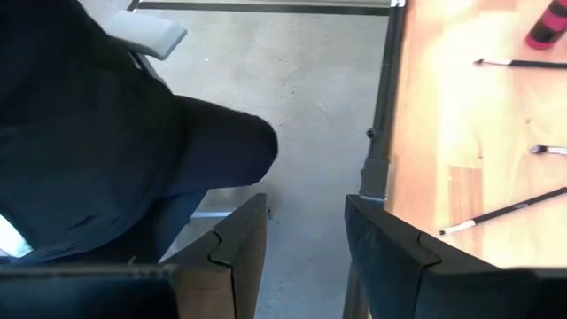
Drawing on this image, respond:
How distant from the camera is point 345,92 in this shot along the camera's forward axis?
1.409 meters

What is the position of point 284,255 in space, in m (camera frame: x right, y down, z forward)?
(0.010, 0.384, 1.127)

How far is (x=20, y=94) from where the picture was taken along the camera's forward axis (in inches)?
11.42

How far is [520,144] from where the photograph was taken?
0.326 metres

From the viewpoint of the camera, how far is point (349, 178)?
121.7cm

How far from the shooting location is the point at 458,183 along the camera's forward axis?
1.046 feet

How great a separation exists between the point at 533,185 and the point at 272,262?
0.953m

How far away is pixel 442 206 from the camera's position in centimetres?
31.2

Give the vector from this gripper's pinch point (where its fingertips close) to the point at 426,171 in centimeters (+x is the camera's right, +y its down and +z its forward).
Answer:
(15.6, -0.3, 22.2)

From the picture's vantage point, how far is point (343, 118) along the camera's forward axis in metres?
1.350

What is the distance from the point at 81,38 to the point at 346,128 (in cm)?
112.1

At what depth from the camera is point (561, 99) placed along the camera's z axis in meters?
0.341

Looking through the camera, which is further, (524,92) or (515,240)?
(524,92)

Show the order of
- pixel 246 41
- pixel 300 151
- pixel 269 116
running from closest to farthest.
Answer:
pixel 300 151 < pixel 269 116 < pixel 246 41

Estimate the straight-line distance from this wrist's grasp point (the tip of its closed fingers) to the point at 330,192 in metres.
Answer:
1.119

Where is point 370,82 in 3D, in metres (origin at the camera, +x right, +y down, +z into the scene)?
(0.434, -0.367, 1.410)

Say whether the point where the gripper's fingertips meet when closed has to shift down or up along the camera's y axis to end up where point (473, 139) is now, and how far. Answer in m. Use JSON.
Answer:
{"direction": "up", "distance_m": 0.040}

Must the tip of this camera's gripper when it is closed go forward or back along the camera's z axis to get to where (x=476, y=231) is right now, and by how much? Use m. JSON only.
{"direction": "forward", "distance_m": 0.186}

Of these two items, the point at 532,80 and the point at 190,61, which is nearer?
the point at 532,80

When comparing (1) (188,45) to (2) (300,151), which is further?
(1) (188,45)

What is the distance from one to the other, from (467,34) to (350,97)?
0.996 m

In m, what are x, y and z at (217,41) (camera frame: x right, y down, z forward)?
(-0.387, -0.697, 1.718)

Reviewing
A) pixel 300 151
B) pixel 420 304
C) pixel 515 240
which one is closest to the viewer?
pixel 420 304

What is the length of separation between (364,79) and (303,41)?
1.410 feet

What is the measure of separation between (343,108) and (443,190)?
109.3 centimetres

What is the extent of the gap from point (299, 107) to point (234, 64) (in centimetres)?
49.1

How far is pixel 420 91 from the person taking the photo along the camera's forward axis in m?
0.378
